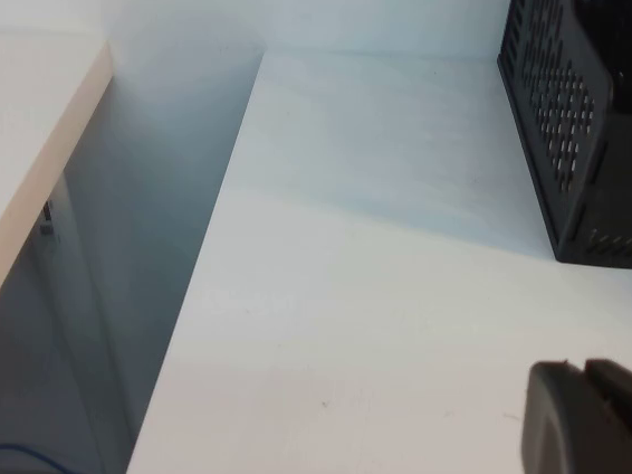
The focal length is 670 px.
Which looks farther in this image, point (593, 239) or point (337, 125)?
point (337, 125)

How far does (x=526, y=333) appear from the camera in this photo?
34.6 centimetres

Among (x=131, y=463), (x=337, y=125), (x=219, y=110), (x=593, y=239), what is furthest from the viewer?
(x=219, y=110)

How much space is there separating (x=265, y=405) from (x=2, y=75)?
0.428 m

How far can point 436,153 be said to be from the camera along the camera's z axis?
0.486 metres

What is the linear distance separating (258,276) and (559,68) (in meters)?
0.233

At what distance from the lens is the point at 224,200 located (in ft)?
1.429

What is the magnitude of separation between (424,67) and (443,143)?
126 millimetres

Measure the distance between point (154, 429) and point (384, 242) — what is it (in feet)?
0.577

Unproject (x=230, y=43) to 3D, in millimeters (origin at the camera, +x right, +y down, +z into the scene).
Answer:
(-80, -182, 633)

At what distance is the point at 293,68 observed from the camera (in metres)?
0.591

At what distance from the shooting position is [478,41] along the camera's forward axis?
605mm

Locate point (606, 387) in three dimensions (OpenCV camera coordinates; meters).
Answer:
(0.042, 0.022, 0.098)

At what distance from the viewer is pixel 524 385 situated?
0.319 meters

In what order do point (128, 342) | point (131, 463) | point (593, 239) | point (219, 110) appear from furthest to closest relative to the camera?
point (128, 342) → point (219, 110) → point (593, 239) → point (131, 463)

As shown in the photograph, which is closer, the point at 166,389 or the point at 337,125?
the point at 166,389

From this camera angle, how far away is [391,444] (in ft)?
0.959

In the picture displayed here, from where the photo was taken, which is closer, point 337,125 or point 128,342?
point 337,125

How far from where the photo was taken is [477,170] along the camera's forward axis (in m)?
0.470

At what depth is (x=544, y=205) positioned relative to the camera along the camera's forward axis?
42.9 centimetres

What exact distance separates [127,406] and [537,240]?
2.532ft

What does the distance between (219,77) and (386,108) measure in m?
0.199

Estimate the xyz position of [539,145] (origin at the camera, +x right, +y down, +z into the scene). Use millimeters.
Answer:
(151, -62, 459)
